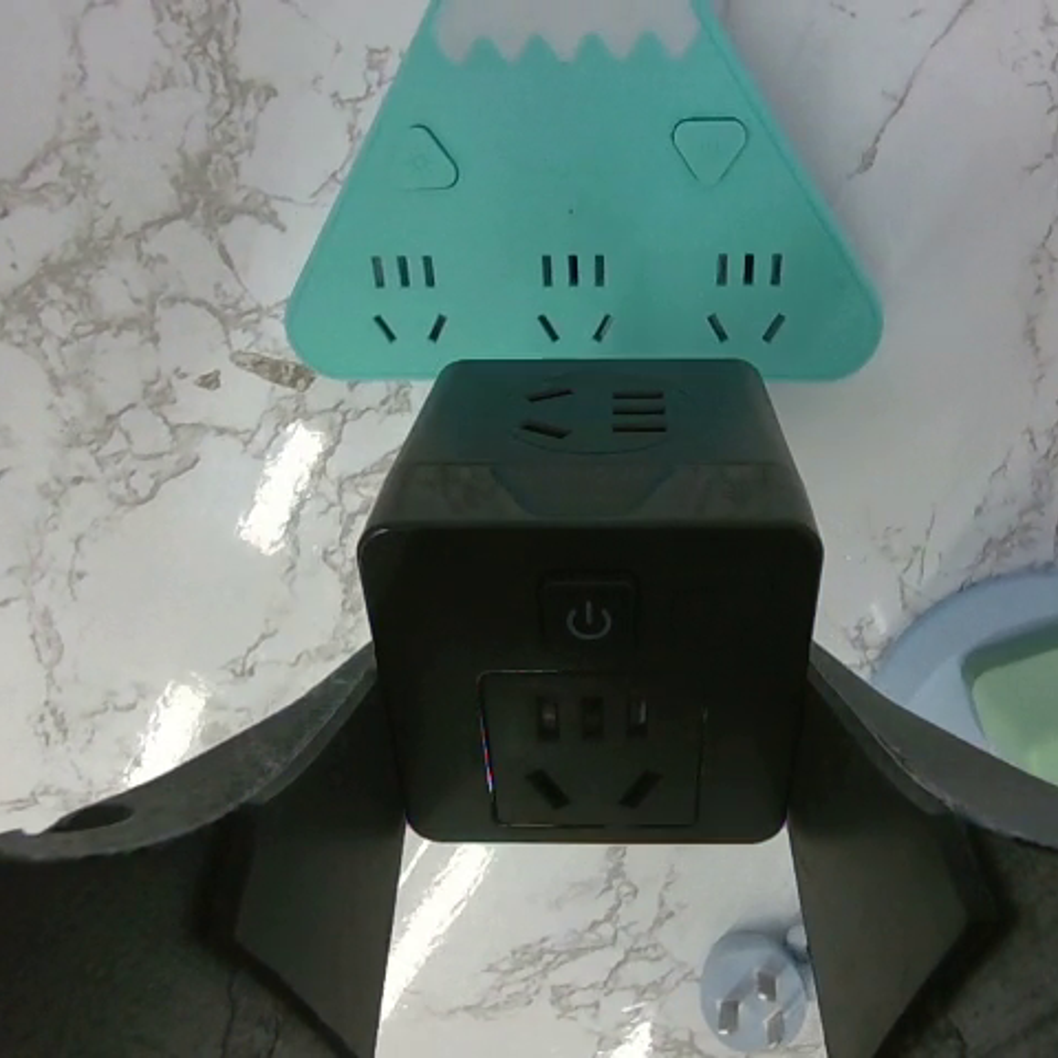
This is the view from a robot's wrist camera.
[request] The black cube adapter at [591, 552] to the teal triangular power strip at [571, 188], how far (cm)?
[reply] 12.5
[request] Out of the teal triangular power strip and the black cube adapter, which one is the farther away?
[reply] teal triangular power strip
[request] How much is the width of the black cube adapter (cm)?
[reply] 5.7
